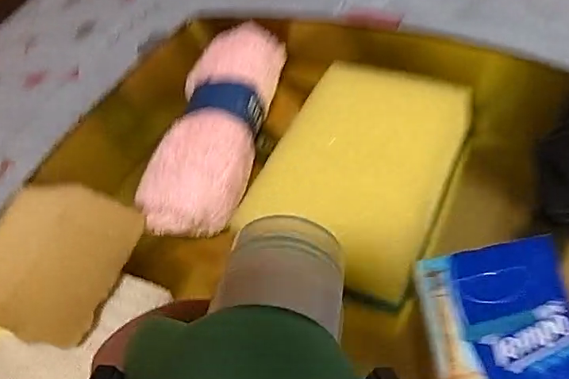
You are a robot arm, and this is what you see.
width of the pink towel roll at (196, 176) in scene = 3.9 centimetres.
the pink towel roll at (196, 176) camera distance = 21.1 centimetres.
depth reading for the yellow sponge at (363, 162) = 18.5 centimetres.
